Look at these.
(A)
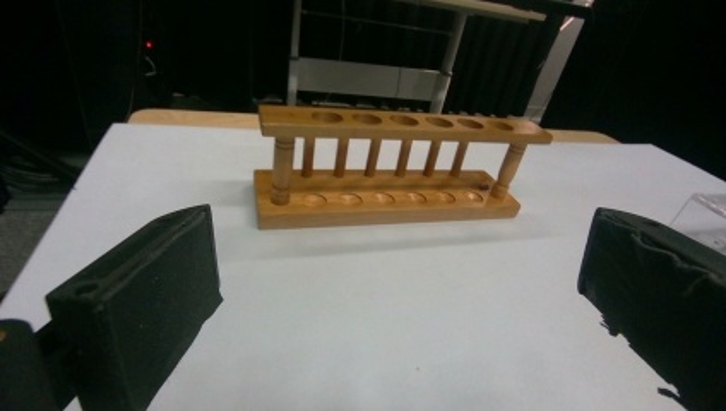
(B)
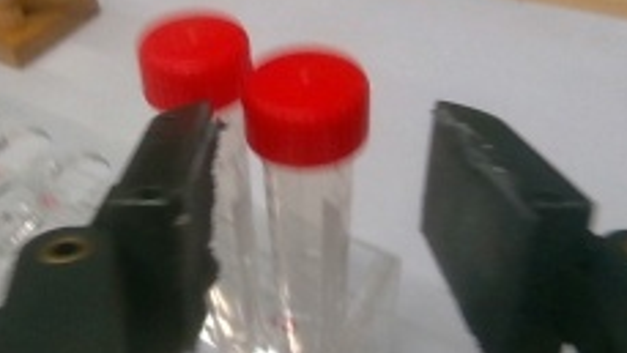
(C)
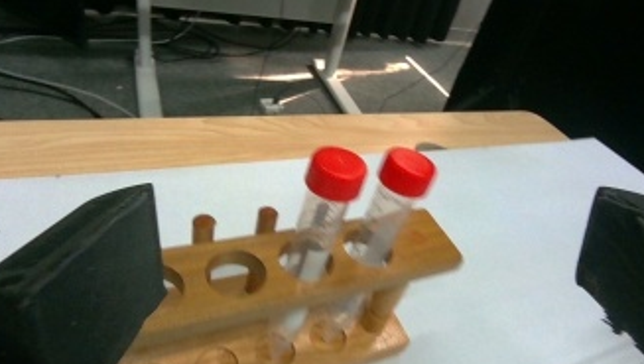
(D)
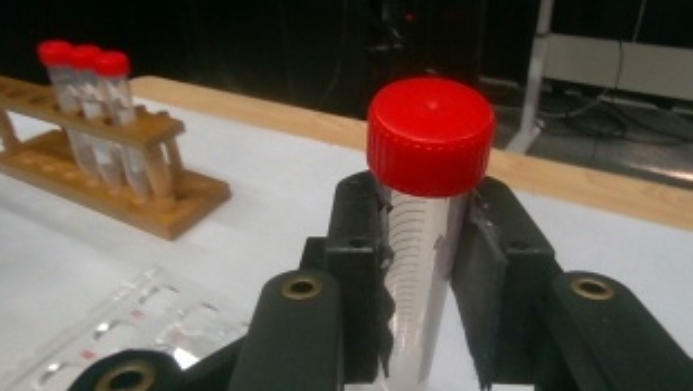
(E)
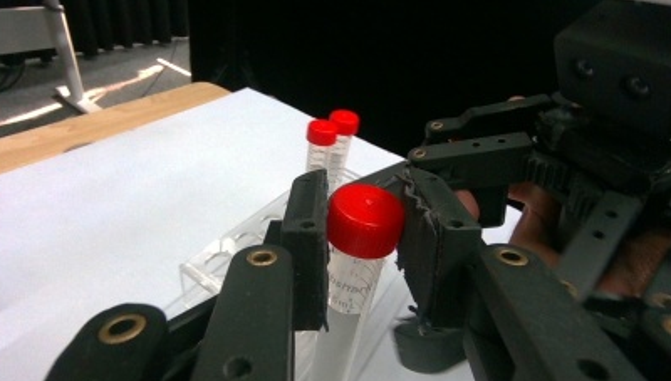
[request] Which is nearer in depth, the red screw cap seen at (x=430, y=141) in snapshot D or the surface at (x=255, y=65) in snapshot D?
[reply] That's the red screw cap seen at (x=430, y=141) in snapshot D.
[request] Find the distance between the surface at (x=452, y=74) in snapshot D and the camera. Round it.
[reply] 1.87m or so.
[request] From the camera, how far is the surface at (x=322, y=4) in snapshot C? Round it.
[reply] I'd estimate 1.64m.
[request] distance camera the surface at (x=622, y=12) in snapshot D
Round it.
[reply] The depth is 1.61m.
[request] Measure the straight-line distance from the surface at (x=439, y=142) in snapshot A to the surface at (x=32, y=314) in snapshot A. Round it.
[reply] I get 0.31m.
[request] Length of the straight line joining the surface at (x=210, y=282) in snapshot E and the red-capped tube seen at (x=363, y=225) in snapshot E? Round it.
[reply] It's about 0.14m.
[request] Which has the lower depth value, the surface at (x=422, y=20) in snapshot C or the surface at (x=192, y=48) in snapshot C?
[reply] Going with the surface at (x=192, y=48) in snapshot C.
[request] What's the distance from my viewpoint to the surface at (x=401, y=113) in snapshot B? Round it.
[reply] Depth: 0.28m.
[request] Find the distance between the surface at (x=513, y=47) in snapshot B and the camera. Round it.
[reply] 0.32m from the camera.
